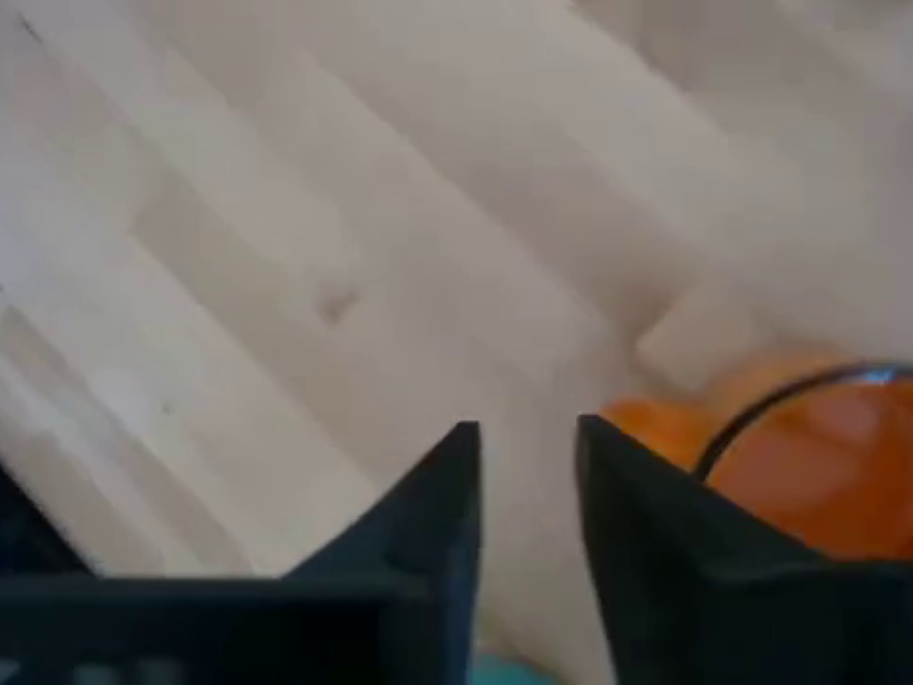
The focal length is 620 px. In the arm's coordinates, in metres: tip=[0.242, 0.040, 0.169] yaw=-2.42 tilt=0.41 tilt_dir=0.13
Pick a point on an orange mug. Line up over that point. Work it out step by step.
Orange mug: pixel (891, 459)
Spot straight below the gripper: (630, 336)
Error right in the image ≈ 0.105 m
Error up in the image ≈ -0.044 m
Image right, in the arm's axes = (cos(yaw), sin(yaw)) = (cos(-2.42), sin(-2.42)) = (-0.751, -0.661)
Image up, in the arm's axes = (-sin(yaw), cos(yaw)) = (0.661, -0.751)
Move = error right * image right + error up * image up = 0.105 * (-0.751, -0.661) + (-0.044) * (0.661, -0.751) = (-0.108, -0.036) m
Target = tip + move = (0.242, 0.040) + (-0.108, -0.036) = (0.134, 0.004) m
Distance to move = sqrt((-0.108)^2 + (-0.036)^2) = 0.114 m
Lined up before moving (within 0.02 m)? 0.114 >= 0.02, so no
